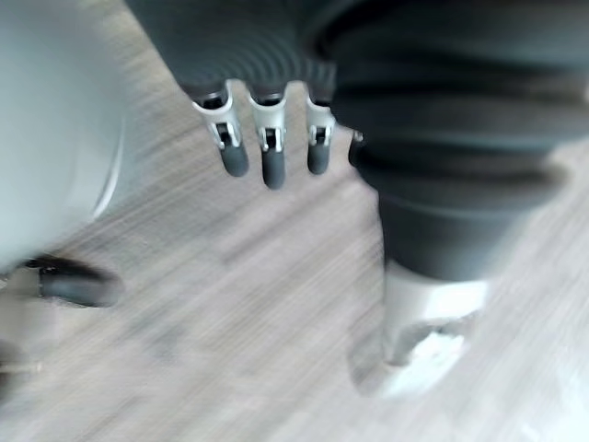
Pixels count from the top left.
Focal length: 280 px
1. Which is closer to the camera if you compare the surface at [173, 290] and the surface at [475, 130]?
The surface at [475, 130].
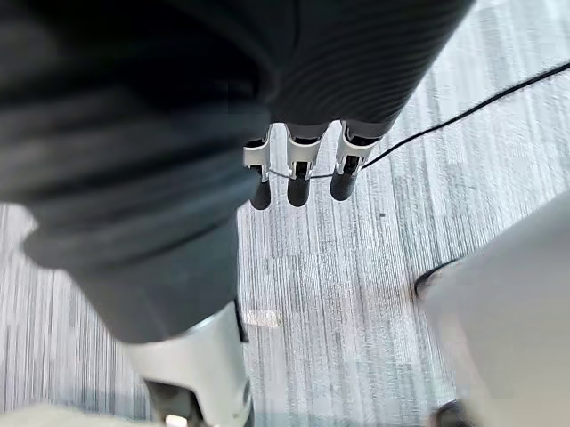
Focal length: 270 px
2. Which is closer to the camera if you compare the surface at [376, 199] and the surface at [189, 324]?
The surface at [189, 324].
